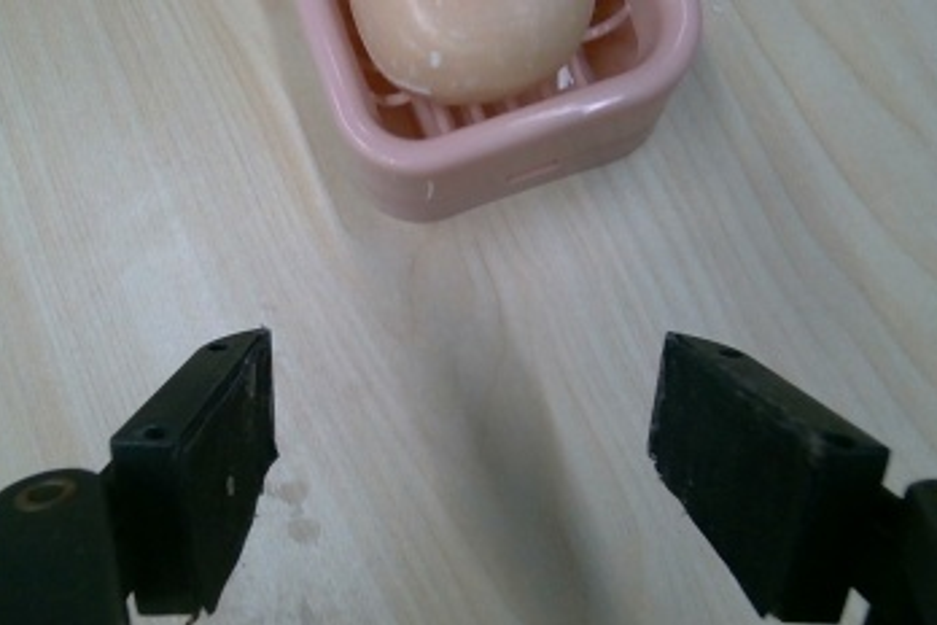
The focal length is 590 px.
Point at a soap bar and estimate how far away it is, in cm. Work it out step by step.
Position in the image: (464, 49)
Edges: (370, 52), (574, 52)
Size in the image = 574 - 370 = 204 px
Real size ≈ 4.5 cm
Distance from the camera = focal length · real size / size in the image = 590 · 4.5 / 204 = 13.0 cm
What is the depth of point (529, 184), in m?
0.155
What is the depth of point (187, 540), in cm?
6.5
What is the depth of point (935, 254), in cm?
14.8
